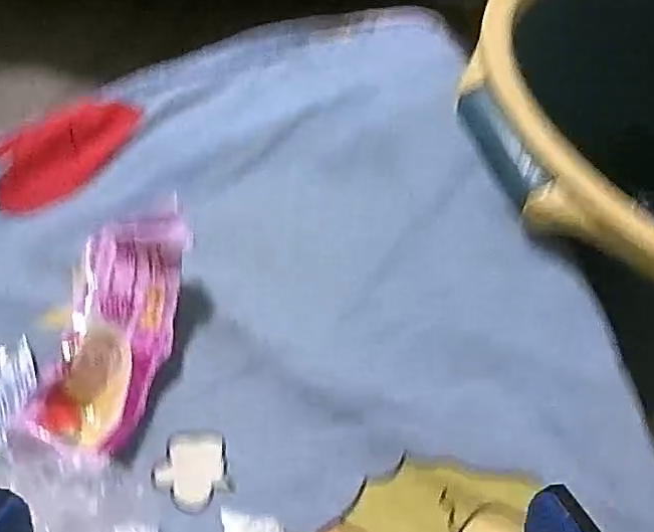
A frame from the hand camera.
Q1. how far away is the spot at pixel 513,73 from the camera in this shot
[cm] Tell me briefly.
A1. From the lens, the spot at pixel 513,73 is about 27.3 centimeters away.

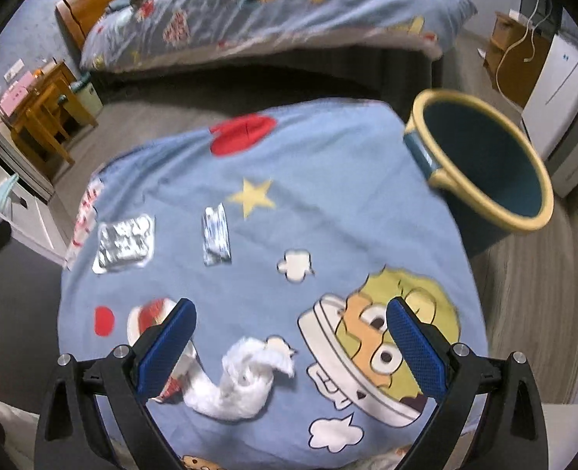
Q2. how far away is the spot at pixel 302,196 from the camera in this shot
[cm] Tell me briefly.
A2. From the lens, the spot at pixel 302,196 is about 24.3 centimeters away.

